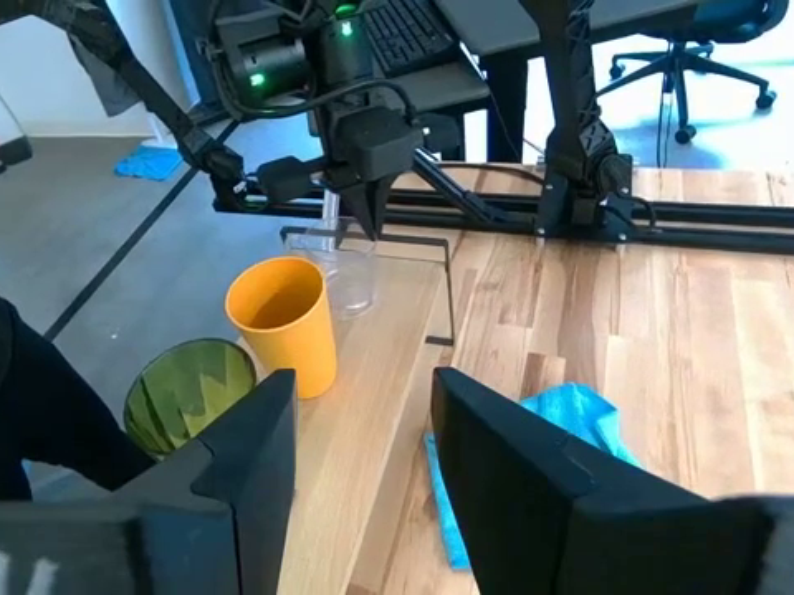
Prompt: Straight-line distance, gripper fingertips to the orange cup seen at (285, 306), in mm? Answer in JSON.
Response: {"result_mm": 383}

